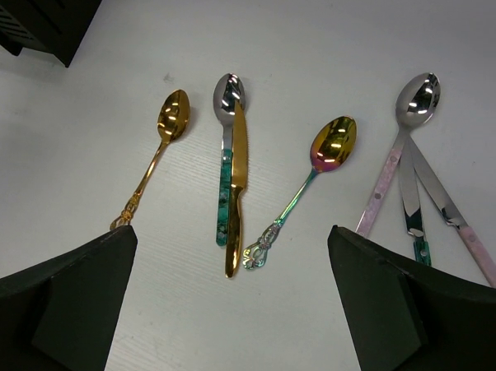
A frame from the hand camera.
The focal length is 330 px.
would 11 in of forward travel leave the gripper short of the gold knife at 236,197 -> No
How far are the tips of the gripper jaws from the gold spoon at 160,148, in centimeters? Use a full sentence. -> The distance separating the gold spoon at 160,148 from the fingertips is 29.1 cm.
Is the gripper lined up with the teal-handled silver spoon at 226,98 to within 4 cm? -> No
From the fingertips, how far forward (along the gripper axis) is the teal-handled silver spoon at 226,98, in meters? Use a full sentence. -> Only counting the approach direction, the teal-handled silver spoon at 226,98 is forward of the fingertip plane by 0.262 m.
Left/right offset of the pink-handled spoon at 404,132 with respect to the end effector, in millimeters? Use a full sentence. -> The side-to-side move that centers the gripper on the pink-handled spoon at 404,132 is 198 mm to the right.
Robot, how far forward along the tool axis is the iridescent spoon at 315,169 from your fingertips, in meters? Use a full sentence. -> The remaining forward travel before the fingers are even with the iridescent spoon at 315,169 is 0.181 m.
